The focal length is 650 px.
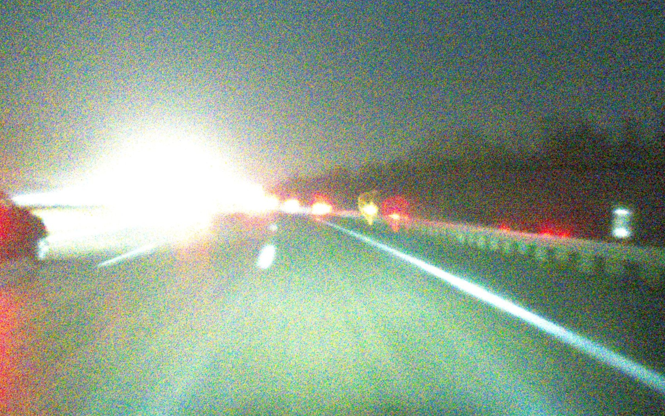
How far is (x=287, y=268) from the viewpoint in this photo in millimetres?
14373

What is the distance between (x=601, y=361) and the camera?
21.2ft

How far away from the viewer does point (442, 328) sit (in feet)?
25.8

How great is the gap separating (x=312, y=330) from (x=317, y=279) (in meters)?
4.81

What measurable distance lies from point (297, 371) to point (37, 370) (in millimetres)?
2405

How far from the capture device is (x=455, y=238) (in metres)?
26.3

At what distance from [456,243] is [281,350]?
19.1m

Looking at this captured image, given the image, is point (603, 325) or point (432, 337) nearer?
point (432, 337)

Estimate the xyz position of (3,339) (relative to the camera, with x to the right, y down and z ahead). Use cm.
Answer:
(-361, 137, 707)

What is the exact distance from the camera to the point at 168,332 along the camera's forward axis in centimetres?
751

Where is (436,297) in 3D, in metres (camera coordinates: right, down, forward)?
(1.65, 1.36, 10.35)

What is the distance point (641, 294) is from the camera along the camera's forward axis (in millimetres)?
11124

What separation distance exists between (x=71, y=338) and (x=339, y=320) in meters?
3.21

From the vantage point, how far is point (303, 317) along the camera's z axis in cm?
857

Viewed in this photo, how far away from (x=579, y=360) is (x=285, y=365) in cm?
288

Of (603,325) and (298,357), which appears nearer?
(298,357)

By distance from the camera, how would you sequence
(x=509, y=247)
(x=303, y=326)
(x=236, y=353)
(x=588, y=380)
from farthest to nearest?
(x=509, y=247), (x=303, y=326), (x=236, y=353), (x=588, y=380)

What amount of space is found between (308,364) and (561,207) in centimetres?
6462

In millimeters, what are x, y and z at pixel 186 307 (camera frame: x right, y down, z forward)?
(-2044, 1334, 9083)

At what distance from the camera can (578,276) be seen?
13792 mm

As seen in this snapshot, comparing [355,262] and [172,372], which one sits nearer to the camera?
[172,372]

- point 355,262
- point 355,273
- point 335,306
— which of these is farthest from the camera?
point 355,262

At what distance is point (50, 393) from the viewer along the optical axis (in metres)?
5.22
